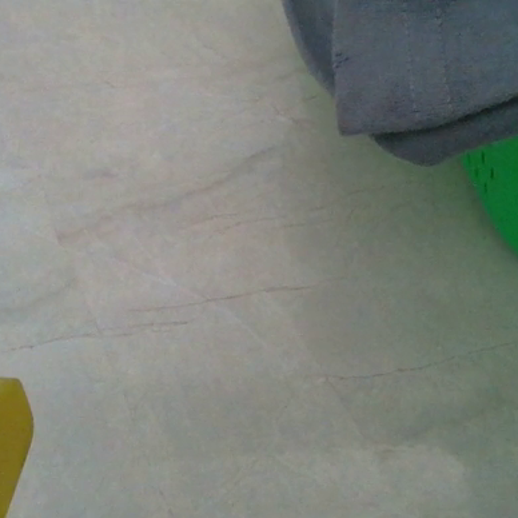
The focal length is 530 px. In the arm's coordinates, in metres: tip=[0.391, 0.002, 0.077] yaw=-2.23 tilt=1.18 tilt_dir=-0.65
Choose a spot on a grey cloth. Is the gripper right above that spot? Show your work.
Grey cloth: pixel (463, 23)
Spot straight below the gripper: (295, 492)
Offset right in the picture: about 0.036 m
Offset up in the picture: about 0.060 m
Picture right, in the arm's axes = (cos(yaw), sin(yaw)) = (cos(-2.23), sin(-2.23)) = (-0.612, -0.790)
Picture up, in the arm's axes = (-sin(yaw), cos(yaw)) = (0.790, -0.612)
Move = offset right * picture right + offset up * picture up = 0.036 * (-0.612, -0.790) + 0.060 * (0.790, -0.612) = (0.025, -0.065) m
New position = tip + move = (0.391, 0.002) + (0.025, -0.065) = (0.416, -0.063) m
Length of the move = sqrt(0.025^2 + (-0.065)^2) = 0.070 m
Lined up (within 0.02 m)? 0.070 >= 0.02, so no
